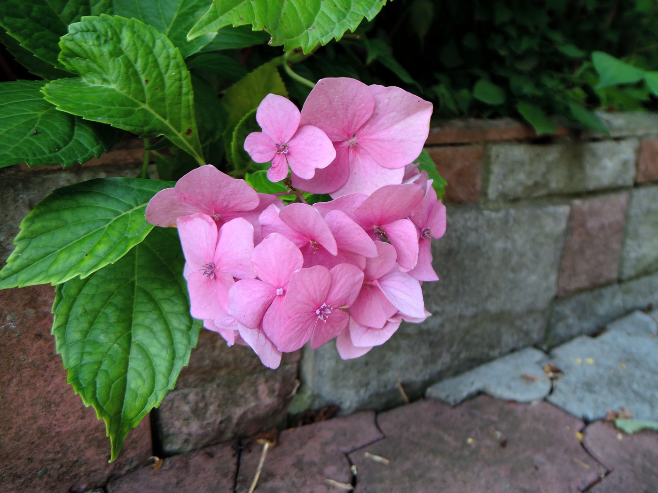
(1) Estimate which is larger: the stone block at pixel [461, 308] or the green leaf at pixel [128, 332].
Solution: stone block
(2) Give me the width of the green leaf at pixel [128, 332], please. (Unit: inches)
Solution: 3.0
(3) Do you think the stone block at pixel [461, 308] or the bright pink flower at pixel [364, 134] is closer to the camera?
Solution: bright pink flower
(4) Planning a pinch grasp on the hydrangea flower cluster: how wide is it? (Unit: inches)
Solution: 6.1
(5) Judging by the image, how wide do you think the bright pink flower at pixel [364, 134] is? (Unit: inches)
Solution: 2.5
